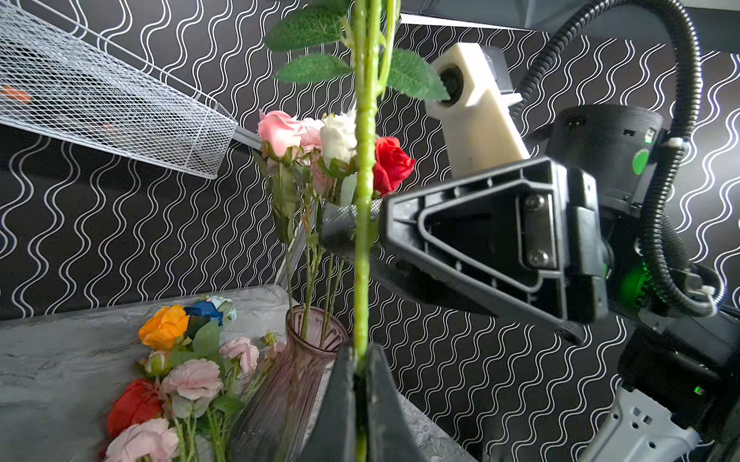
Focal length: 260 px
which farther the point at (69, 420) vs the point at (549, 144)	the point at (69, 420)
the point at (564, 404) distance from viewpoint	21.6 inches
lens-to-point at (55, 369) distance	14.4 inches
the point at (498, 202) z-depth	4.5 inches
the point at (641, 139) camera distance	6.1 inches
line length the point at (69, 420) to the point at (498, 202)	21.1 inches
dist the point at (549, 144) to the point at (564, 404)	24.7 inches
